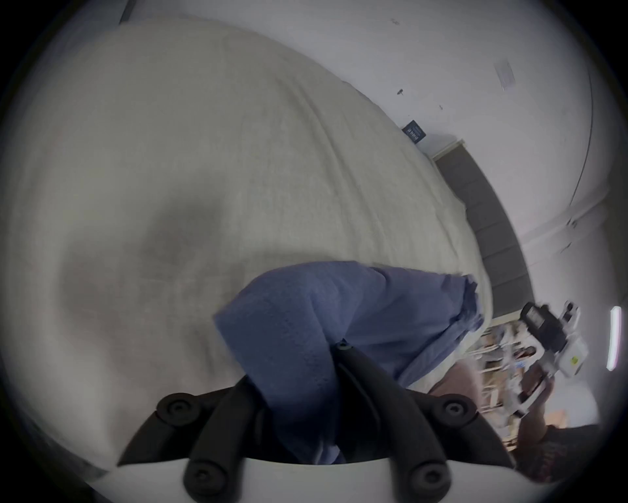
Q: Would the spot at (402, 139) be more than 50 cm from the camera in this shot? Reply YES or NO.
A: YES
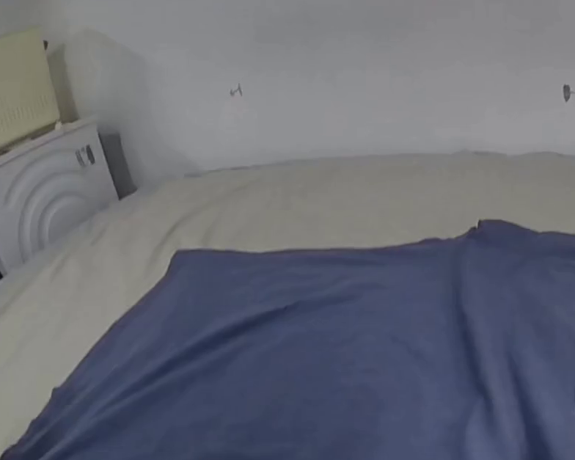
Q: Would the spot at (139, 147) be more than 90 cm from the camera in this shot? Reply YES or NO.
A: YES
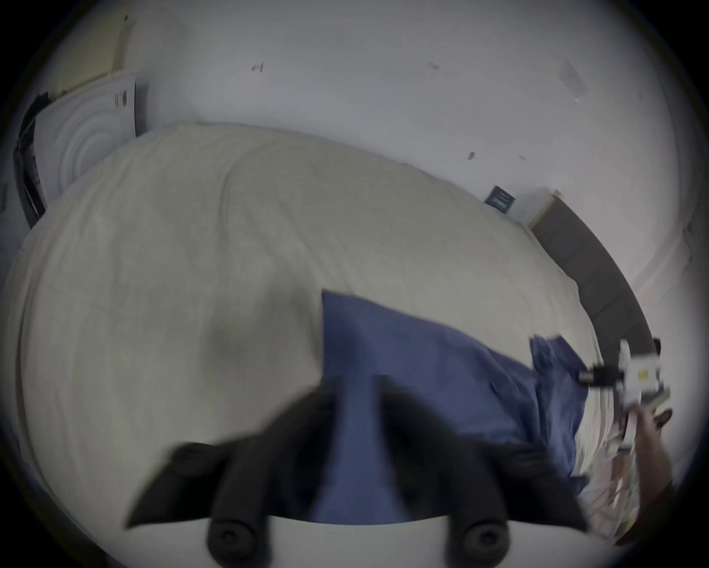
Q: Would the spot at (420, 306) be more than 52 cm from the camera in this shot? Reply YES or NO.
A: NO
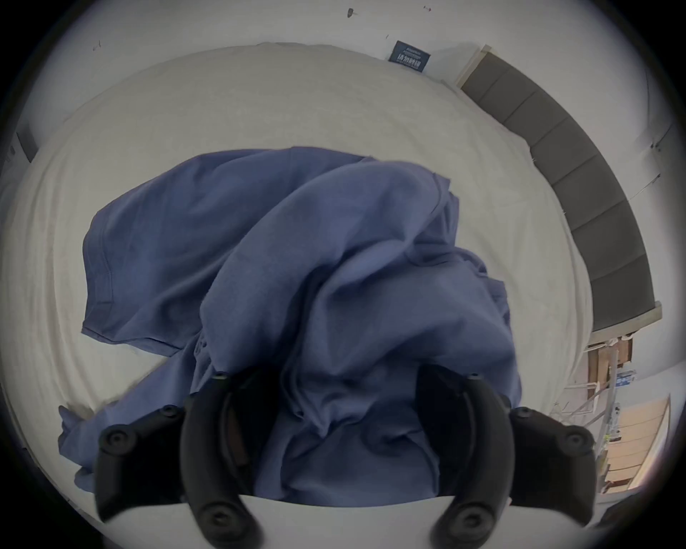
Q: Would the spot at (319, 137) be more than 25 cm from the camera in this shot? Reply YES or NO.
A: NO
